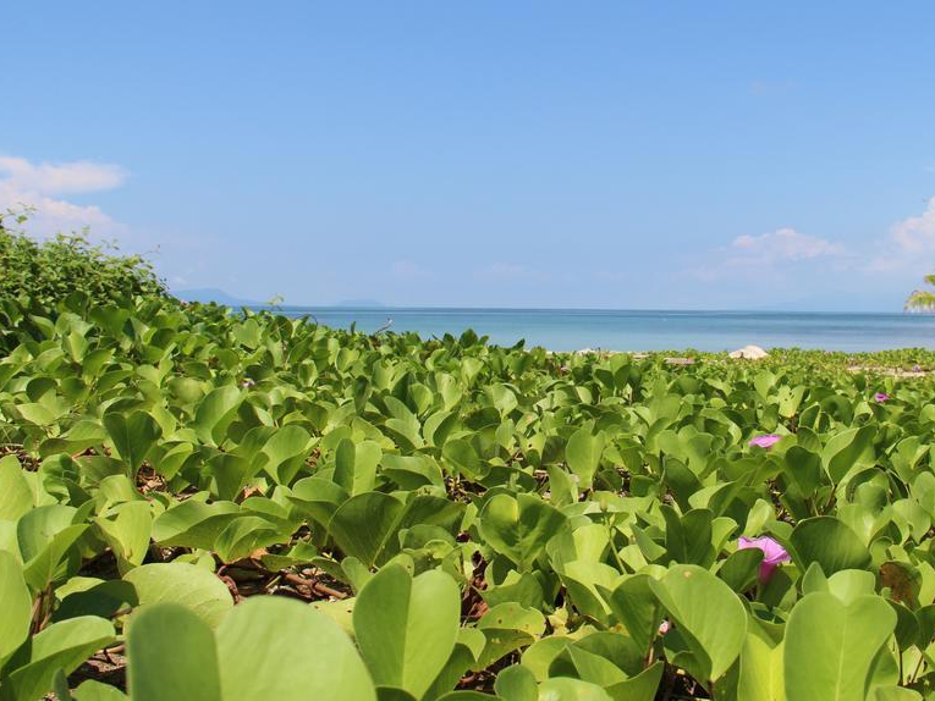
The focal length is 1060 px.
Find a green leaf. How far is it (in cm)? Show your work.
Pixel: (705, 616)
Edges: (676, 564), (731, 663)
Size in the image = √((731 − 676)² + (663 − 564)²) = 113 px
Actual size ≈ 7.0 cm
Distance = focal length × actual size ÷ size in the image = 1060 × 7.0 ÷ 113 = 65.7 cm
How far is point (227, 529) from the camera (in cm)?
67.6
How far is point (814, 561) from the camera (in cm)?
67.4
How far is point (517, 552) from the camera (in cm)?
68.0
